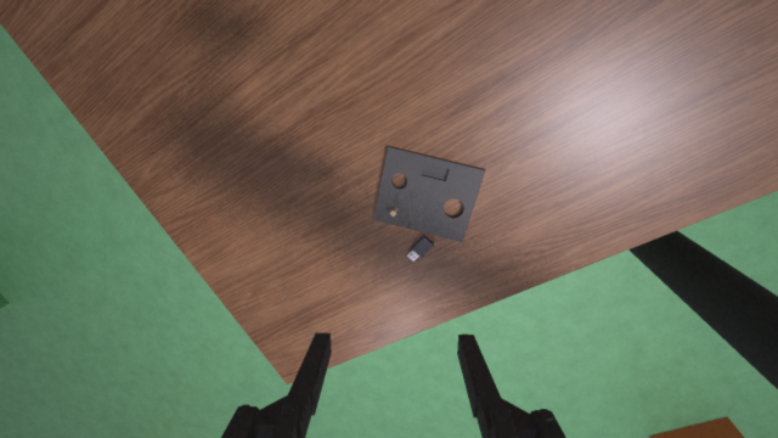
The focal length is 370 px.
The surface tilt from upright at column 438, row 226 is 90°.
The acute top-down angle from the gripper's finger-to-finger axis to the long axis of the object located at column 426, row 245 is 50°.
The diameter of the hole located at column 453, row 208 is 0.024 metres.
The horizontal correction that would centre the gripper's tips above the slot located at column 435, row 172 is 0.024 metres.
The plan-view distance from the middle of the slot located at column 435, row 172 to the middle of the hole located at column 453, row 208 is 0.049 metres.
